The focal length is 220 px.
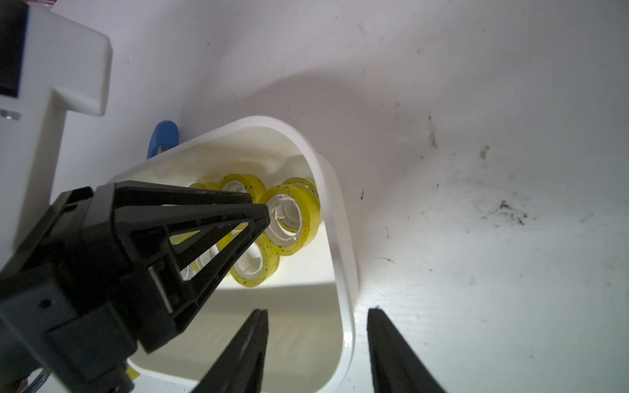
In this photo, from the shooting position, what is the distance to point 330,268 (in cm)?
18.7

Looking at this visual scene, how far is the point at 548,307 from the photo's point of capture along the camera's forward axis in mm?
133

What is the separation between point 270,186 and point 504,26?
0.20 meters

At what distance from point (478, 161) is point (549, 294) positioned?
0.09 meters

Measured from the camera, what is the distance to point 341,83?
7.05 inches

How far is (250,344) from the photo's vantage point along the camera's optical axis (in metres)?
0.07

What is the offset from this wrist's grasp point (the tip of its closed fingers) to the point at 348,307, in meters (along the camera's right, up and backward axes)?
(0.017, -0.004, -0.020)

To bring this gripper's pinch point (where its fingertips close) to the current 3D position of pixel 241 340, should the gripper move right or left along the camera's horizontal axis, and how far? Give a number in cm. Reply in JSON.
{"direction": "left", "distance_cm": 2.5}

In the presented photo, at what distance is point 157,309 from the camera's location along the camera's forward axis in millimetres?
101

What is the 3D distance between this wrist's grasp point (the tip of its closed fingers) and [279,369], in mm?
90

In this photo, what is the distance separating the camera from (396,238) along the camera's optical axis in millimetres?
166

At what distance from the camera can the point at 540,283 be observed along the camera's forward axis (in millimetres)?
134

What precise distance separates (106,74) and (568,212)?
0.27 metres

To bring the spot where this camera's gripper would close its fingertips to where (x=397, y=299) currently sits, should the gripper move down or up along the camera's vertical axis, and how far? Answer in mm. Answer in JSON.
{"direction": "down", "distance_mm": 24}

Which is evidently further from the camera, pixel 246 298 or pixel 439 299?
pixel 246 298

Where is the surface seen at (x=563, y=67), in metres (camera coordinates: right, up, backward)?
(0.143, 0.068, -0.127)

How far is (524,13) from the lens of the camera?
133 mm

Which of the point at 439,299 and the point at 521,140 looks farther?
the point at 439,299

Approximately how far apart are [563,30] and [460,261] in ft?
0.46

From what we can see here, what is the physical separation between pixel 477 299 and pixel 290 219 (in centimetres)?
14.1

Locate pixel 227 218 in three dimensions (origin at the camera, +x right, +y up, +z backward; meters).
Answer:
(-0.053, -0.014, -0.134)

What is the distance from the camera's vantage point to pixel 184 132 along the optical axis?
0.834 feet

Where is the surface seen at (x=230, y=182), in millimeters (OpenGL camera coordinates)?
(-76, 11, -201)

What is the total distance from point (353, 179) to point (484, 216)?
90mm
